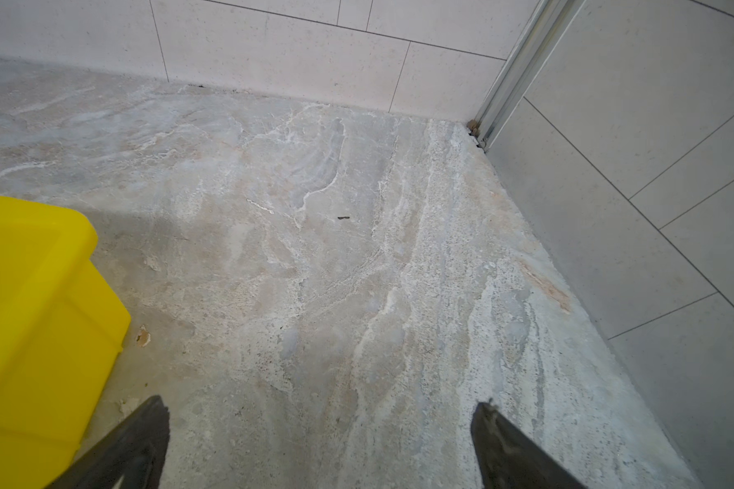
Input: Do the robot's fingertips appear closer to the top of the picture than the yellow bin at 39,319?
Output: No
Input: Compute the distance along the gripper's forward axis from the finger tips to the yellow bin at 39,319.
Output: Around 14 mm
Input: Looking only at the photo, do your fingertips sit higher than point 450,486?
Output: Yes
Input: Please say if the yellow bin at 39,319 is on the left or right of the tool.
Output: Left
